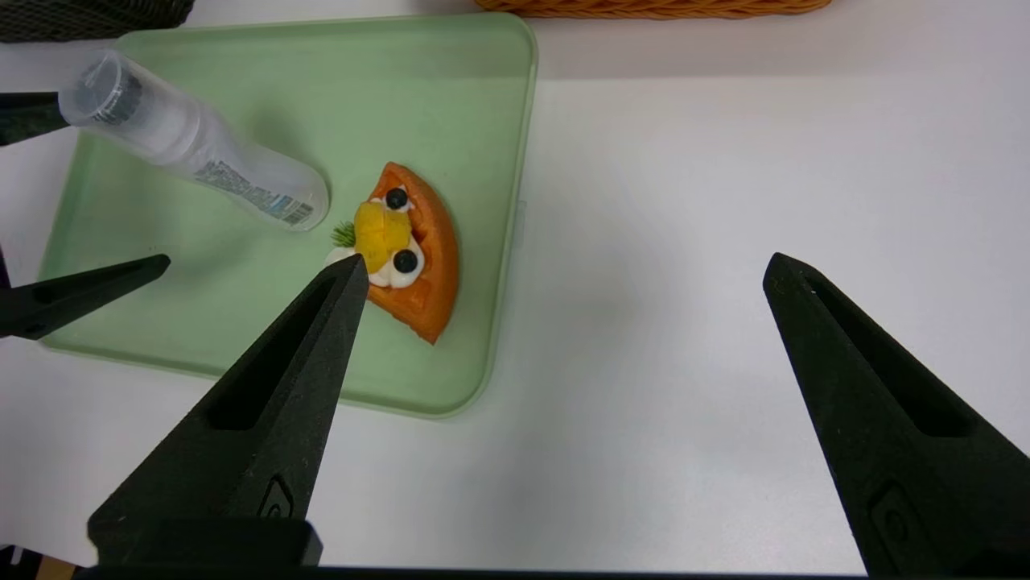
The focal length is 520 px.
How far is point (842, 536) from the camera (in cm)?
25.6
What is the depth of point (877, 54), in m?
0.300
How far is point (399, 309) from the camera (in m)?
0.300
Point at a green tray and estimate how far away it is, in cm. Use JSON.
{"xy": [356, 93], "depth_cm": 38.1}
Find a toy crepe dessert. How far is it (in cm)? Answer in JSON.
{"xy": [398, 232], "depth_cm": 28.6}
